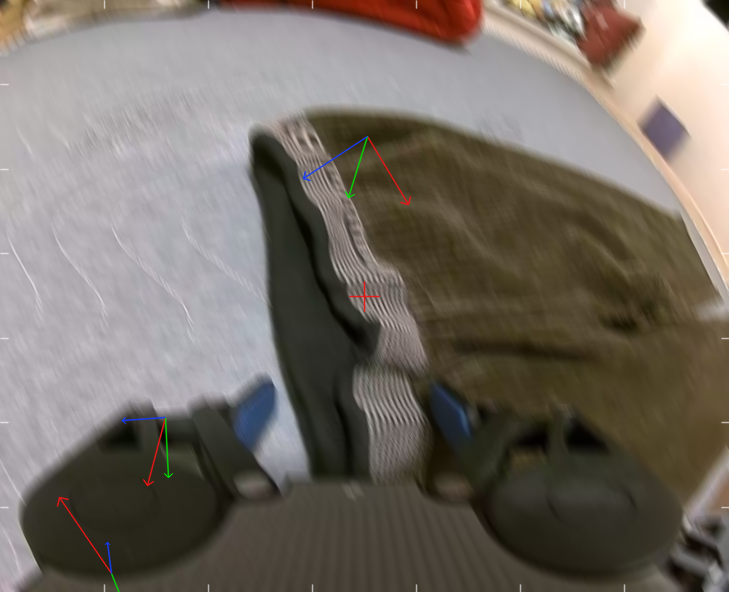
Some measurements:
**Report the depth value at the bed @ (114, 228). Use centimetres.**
about 18.1 centimeters

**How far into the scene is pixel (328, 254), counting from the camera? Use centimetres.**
about 17.8 centimeters

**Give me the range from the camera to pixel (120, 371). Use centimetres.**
about 14.4 centimeters

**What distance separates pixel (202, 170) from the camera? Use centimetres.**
about 22.3 centimeters

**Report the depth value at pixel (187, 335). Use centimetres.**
about 16.5 centimeters

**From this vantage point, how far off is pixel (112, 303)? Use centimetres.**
about 15.9 centimeters

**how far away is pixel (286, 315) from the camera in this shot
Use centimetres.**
about 17.3 centimeters

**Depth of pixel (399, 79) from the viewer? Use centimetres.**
about 39.8 centimeters

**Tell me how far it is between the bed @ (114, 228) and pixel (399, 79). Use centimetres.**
about 40.9 centimeters

